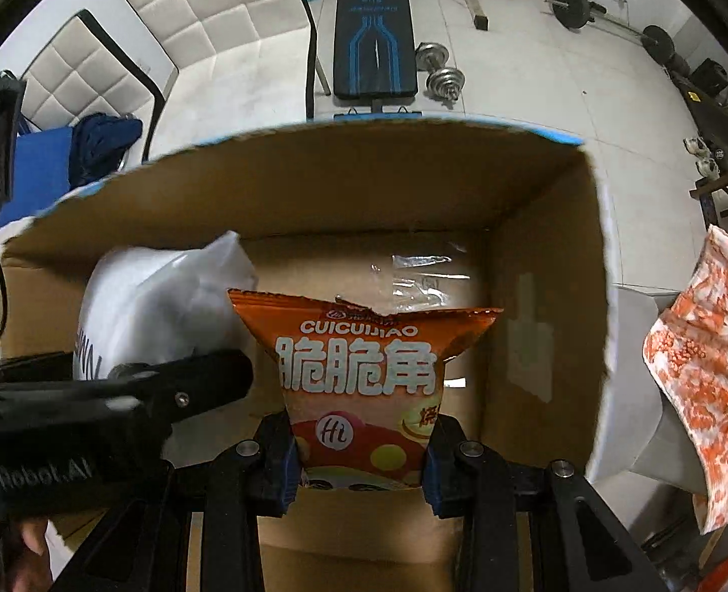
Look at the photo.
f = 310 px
Relative to the camera, the spot at <551, 331> sits at a depth of 99 millimetres.
In this image, the depth of the spot at <369, 42> is roughly 829 millimetres.
The straight-line distance between the spot at <369, 42> and the spot at <551, 331> is 1173 millimetres.
Relative to the camera, the spot at <276, 301> sits at a depth of 92 millimetres.
As for the spot at <529, 218> and the spot at <316, 285>, the farther away is the spot at <316, 285>.
From where the picture was taken, the spot at <404, 571> is about 159 millimetres away.
